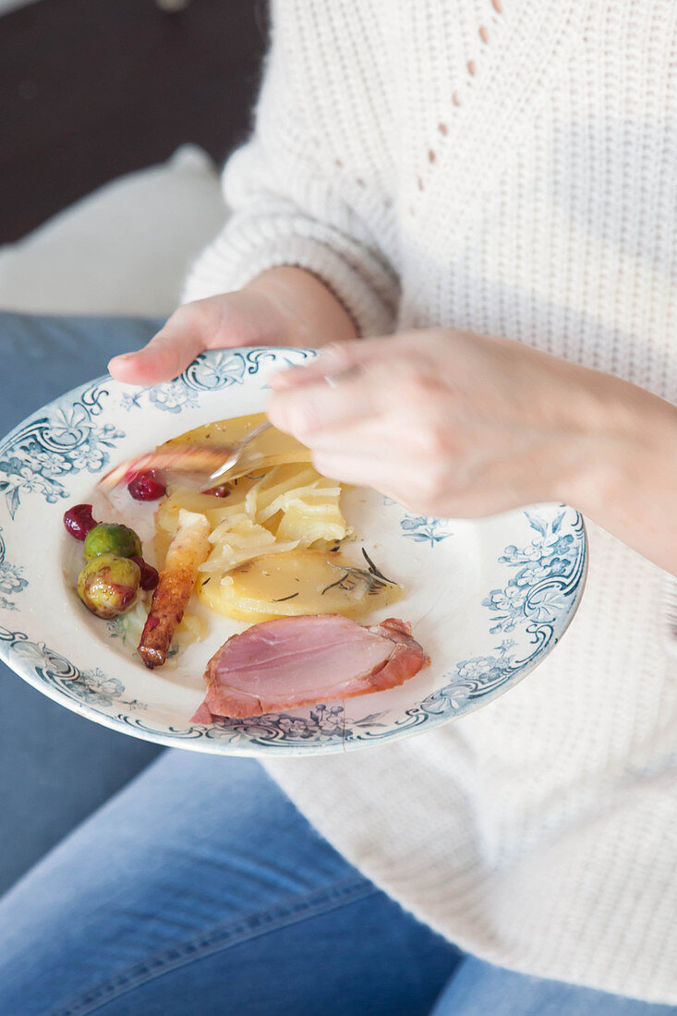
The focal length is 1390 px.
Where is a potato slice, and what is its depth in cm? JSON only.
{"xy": [298, 588], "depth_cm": 59.5}
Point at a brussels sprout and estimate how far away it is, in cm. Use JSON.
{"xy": [109, 585], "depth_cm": 57.9}
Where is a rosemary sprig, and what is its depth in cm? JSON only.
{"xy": [359, 576], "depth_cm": 60.3}
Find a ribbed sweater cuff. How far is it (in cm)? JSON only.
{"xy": [300, 257], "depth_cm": 73.7}
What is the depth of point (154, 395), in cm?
67.0
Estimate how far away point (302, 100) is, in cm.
72.4
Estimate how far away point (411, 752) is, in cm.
70.2
